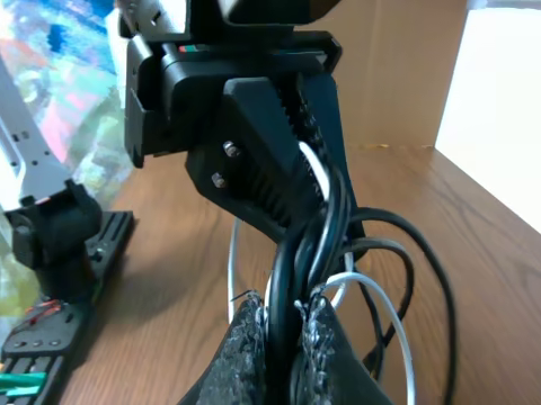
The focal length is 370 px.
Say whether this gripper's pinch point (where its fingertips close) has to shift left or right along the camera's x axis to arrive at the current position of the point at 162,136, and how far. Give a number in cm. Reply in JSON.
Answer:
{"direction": "left", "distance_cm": 4.6}

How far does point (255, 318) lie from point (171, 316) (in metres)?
0.43

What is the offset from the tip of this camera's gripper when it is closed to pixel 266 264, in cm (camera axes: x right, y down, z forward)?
(-0.7, 6.3, 47.5)

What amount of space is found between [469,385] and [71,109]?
98.9 cm

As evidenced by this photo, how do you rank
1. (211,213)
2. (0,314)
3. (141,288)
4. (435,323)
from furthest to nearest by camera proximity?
(0,314), (211,213), (141,288), (435,323)

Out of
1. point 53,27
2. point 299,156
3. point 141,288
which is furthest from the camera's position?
point 53,27

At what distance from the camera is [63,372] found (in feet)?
1.31

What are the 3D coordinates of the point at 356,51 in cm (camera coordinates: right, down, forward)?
(21.1, -37.2, 88.9)

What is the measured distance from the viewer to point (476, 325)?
471mm

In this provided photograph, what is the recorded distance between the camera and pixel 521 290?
0.53 meters

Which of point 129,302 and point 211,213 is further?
point 211,213

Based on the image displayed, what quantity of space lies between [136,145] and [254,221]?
0.195 feet

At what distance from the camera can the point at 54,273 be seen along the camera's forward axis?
433 millimetres

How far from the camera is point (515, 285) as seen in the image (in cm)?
53.8

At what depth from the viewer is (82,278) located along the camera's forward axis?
46.3 centimetres

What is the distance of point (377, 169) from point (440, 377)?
0.56m

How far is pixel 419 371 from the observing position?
0.41m

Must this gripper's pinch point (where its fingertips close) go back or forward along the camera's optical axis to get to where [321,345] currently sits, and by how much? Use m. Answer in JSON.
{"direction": "back", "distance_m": 0.025}

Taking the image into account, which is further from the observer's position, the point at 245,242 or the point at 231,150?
the point at 245,242

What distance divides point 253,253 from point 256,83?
477mm

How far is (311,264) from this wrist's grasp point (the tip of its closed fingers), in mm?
20

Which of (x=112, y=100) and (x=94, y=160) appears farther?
(x=94, y=160)

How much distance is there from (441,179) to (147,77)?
842 mm

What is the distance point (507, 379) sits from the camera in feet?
1.33

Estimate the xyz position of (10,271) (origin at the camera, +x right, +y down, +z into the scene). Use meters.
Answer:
(-0.829, 0.221, 1.169)

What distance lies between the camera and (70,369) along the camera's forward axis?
0.41 m

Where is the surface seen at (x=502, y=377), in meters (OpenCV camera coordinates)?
(0.261, 0.198, 0.406)
